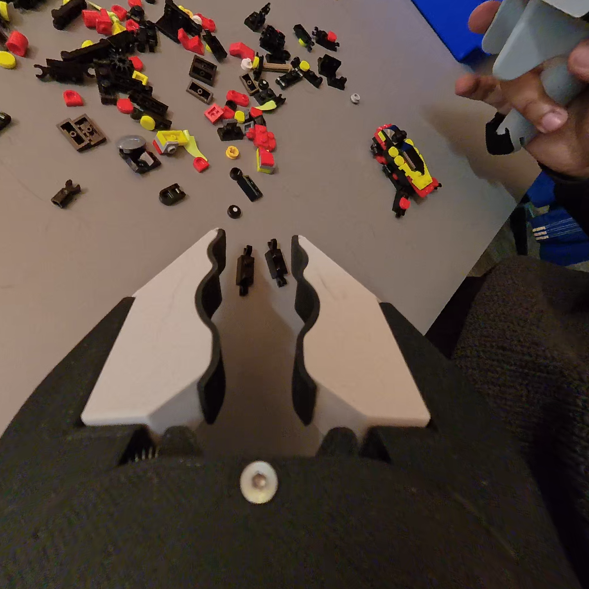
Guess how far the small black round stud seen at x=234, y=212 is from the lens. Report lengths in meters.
Around 0.179 m.

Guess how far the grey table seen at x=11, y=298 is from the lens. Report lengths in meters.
Around 0.121 m.

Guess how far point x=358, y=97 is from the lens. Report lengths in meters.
Around 0.262 m.

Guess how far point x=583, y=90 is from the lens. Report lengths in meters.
Around 0.237 m.

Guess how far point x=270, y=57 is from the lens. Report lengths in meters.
Around 0.226 m.

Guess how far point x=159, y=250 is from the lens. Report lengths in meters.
Around 0.157 m.

